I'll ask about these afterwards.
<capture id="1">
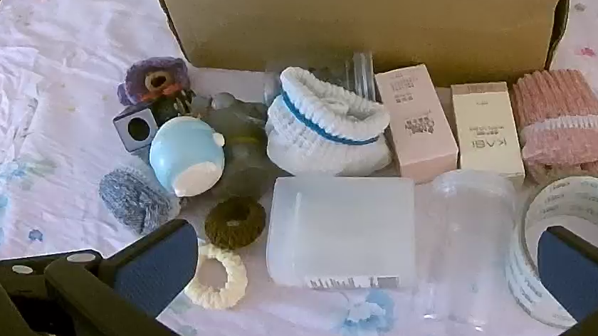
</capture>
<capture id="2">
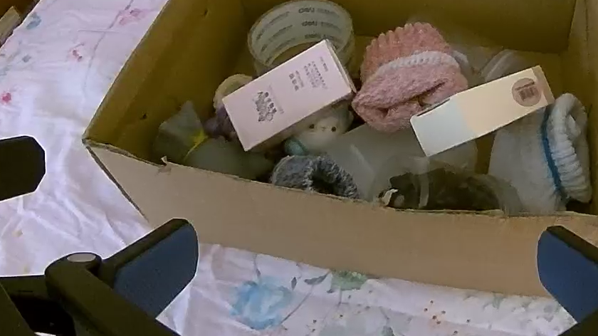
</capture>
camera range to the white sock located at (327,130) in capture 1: 12 inches
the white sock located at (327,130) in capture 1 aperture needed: 3 inches
